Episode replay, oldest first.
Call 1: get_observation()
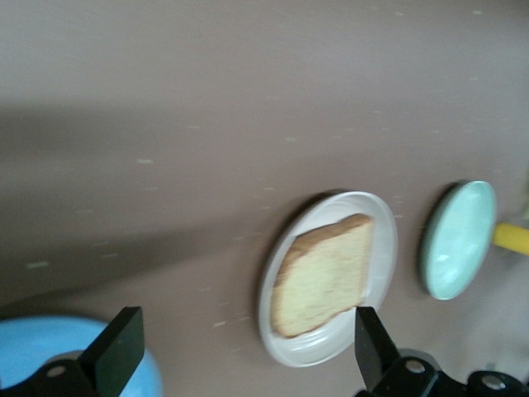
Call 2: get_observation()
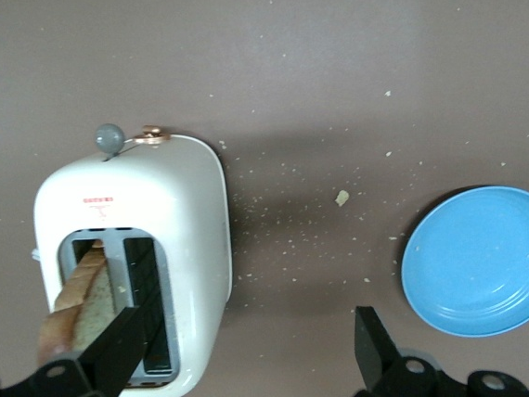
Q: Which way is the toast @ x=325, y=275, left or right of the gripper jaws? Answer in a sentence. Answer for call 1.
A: Measured against the claw, the toast @ x=325, y=275 lies right.
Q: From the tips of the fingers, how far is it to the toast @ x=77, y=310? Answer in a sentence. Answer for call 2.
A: The straight-line distance between the gripper tips and the toast @ x=77, y=310 is 14.7 cm.
